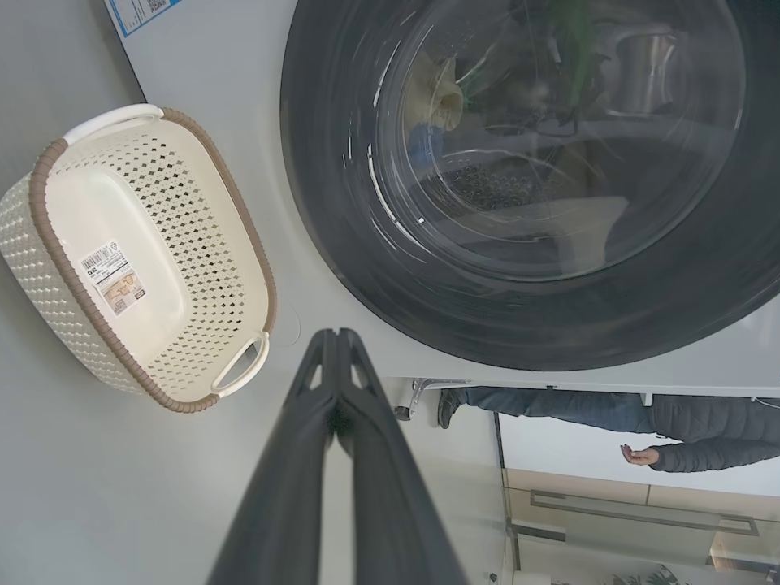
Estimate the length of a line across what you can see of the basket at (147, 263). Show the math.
Actual size ~ 24.7 cm
Opposite edges: (48, 323), (244, 206)
Size in the image = sqrt((244 - 48)**2 + (323 - 206)**2) = 228 px
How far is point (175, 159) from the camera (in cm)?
48.2
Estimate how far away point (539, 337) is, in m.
0.425
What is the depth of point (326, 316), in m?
0.577
